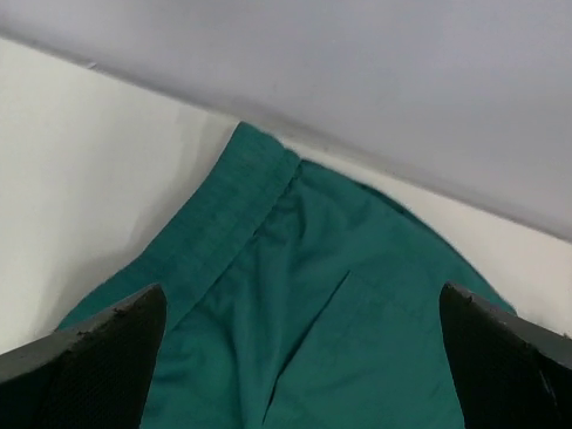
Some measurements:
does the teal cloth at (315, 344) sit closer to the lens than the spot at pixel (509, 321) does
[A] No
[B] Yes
A

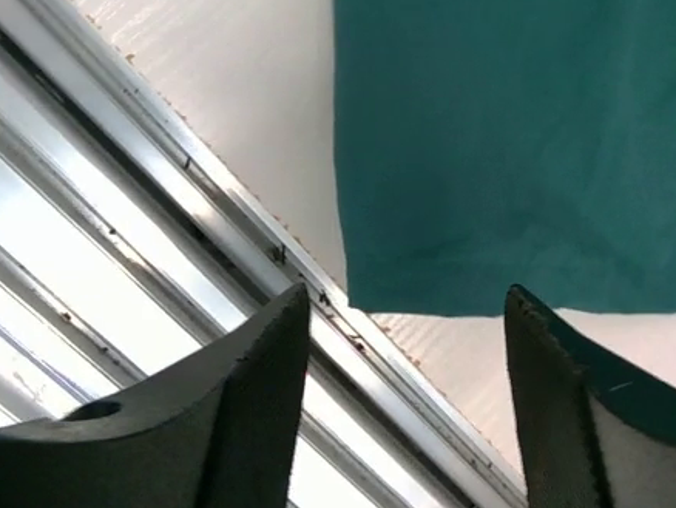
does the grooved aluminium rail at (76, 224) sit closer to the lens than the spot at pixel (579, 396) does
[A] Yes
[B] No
B

